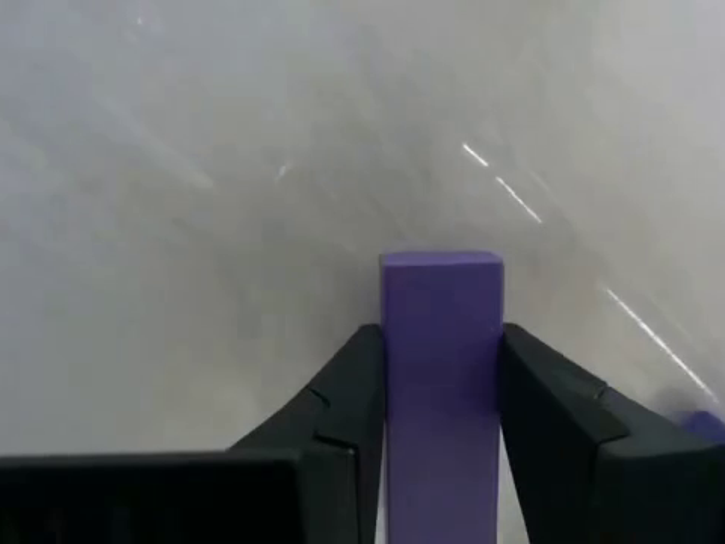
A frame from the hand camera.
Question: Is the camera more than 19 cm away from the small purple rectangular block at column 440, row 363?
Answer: no

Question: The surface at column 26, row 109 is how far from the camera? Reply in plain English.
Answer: Looking through the camera, the surface at column 26, row 109 is about 12 cm away.

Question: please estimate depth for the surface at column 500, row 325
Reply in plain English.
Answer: The surface at column 500, row 325 lies at roughly 10 cm from the camera.

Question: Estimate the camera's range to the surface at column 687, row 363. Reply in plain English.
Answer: The surface at column 687, row 363 is at a depth of 12 cm.

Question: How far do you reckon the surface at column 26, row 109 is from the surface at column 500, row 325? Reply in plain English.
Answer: The distance from the surface at column 26, row 109 to the surface at column 500, row 325 is 12 cm.

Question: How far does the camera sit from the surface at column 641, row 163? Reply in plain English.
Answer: The surface at column 641, row 163 appears at a camera distance of 11 cm.

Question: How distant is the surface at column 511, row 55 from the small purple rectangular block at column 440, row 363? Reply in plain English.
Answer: The 3D distance between the small purple rectangular block at column 440, row 363 and the surface at column 511, row 55 comes to 7 cm.

